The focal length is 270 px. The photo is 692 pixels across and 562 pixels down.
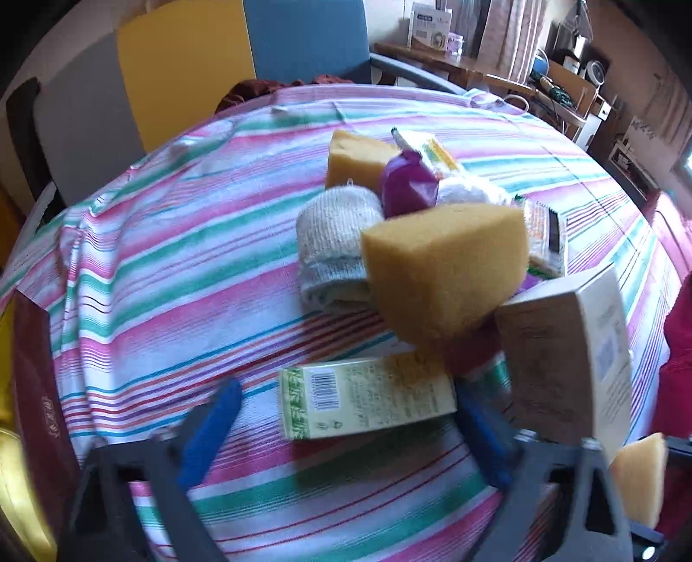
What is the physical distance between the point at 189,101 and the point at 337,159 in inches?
27.58

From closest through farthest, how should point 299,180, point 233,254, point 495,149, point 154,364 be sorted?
point 154,364, point 233,254, point 299,180, point 495,149

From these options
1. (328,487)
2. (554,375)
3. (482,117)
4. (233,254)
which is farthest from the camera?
(482,117)

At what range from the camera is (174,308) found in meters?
0.149

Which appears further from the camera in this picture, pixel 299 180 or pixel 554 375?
pixel 299 180

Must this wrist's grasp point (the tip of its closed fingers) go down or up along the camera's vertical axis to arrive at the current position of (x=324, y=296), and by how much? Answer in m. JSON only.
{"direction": "up", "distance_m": 0.038}

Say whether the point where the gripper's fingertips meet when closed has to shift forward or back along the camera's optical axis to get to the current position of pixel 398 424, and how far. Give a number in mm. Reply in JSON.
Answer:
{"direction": "back", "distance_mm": 34}

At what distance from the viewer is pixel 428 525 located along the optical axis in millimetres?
93

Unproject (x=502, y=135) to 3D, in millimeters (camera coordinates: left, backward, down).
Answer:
(-244, -294, -259)

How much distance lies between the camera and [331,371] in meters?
0.105

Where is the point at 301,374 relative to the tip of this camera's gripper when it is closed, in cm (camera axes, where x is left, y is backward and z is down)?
(1.7, 2.7, -0.6)

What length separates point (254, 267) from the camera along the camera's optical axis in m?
0.165

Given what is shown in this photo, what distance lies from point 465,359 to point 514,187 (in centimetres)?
21.6

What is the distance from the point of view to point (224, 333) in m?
0.143

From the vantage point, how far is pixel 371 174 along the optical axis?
0.182 meters

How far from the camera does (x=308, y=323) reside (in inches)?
5.80

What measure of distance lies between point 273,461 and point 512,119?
611mm

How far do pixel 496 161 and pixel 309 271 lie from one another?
11.12 inches

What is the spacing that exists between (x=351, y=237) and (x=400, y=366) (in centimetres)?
6.5

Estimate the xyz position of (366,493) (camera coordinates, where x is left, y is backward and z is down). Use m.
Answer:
(-0.011, -0.104, 0.091)

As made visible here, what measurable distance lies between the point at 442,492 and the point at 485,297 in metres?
0.098

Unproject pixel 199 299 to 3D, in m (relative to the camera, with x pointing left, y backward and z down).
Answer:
(0.093, -0.153, -0.002)

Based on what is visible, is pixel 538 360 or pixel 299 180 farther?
pixel 299 180

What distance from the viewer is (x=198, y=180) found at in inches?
8.12

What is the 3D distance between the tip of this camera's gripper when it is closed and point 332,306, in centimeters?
3.5

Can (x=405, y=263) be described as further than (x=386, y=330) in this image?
No

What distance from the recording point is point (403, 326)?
11.1cm
